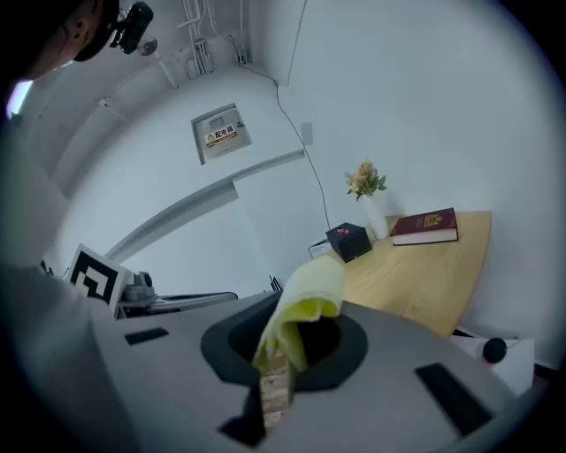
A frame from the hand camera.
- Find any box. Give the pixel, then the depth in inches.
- column 349, row 241, 19 in
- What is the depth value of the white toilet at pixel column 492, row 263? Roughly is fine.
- This image doesn't seem to have a white toilet in it.
